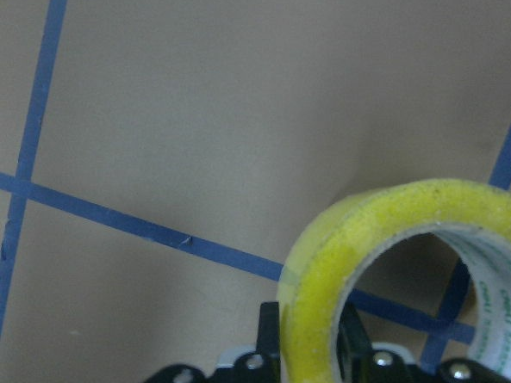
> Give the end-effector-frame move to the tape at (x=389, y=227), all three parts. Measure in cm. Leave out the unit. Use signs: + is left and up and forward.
(-2.5, 4.6, -2.4)
